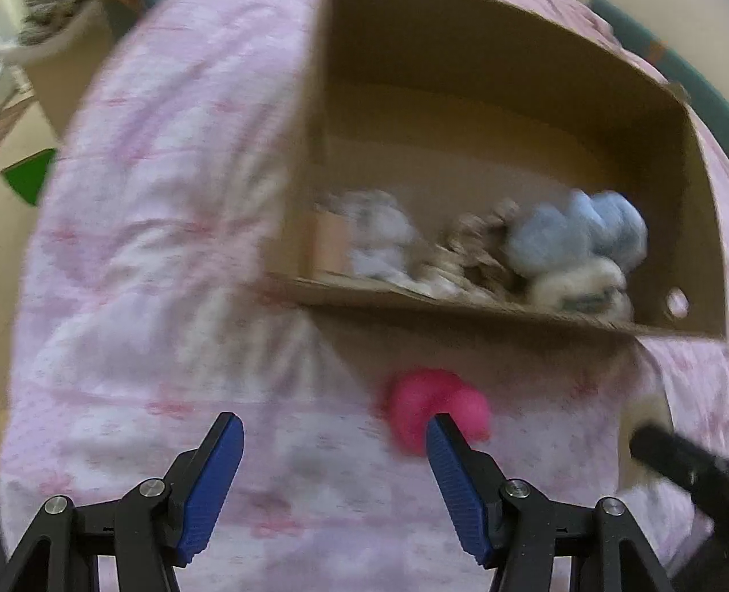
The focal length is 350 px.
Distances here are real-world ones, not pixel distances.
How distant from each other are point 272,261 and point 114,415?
5.16 inches

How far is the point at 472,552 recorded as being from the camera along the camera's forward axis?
0.06 m

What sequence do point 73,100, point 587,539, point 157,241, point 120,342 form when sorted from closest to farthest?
point 587,539 → point 120,342 → point 157,241 → point 73,100

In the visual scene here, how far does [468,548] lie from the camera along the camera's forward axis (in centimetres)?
6.6

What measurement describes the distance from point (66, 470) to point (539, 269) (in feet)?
0.96

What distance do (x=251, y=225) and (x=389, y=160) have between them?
0.341 ft

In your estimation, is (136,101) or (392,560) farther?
(136,101)

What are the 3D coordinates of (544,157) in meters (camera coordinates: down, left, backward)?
(-0.115, -0.148, -0.245)

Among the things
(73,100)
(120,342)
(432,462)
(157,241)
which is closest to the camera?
(432,462)

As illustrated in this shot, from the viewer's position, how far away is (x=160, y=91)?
9.65 inches

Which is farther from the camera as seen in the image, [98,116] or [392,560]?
[98,116]

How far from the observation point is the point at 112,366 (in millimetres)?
165

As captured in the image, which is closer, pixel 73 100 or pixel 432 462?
pixel 432 462

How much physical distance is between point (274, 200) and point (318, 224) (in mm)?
55

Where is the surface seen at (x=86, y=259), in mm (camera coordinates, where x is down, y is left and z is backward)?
(-32, 207, -204)

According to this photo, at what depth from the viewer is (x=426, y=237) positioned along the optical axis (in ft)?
0.73

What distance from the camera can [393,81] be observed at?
0.23 meters

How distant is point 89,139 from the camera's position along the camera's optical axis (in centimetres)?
21.0

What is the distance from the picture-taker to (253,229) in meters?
0.22

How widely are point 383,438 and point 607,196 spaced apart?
18.8 centimetres

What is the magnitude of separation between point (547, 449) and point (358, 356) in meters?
0.13

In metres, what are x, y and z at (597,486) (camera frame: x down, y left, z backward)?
(0.115, -0.152, -0.164)

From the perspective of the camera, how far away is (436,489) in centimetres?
16.4
